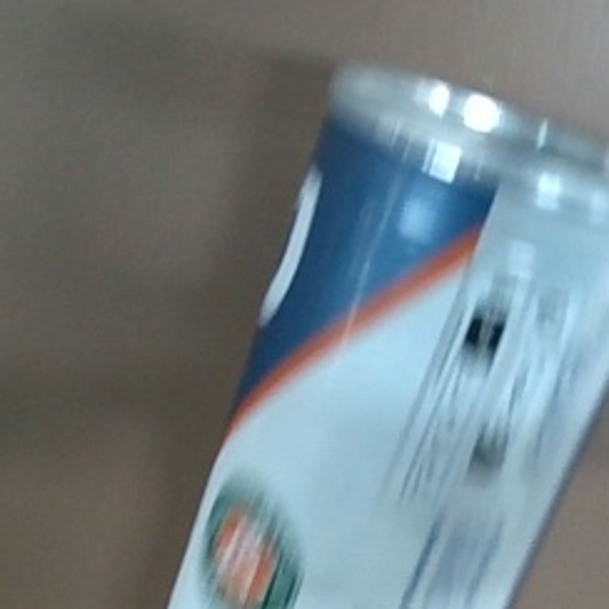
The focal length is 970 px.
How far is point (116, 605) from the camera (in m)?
0.272
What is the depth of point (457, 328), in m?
0.164
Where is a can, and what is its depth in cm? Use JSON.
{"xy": [462, 285], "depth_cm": 16.1}
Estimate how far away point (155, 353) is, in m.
0.248
